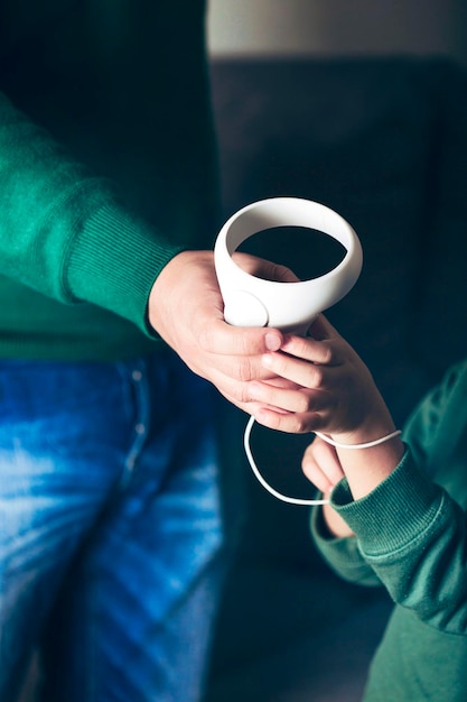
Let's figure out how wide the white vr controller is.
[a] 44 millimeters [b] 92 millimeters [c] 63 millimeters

b

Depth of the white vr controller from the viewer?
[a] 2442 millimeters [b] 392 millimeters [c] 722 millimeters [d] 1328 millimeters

c

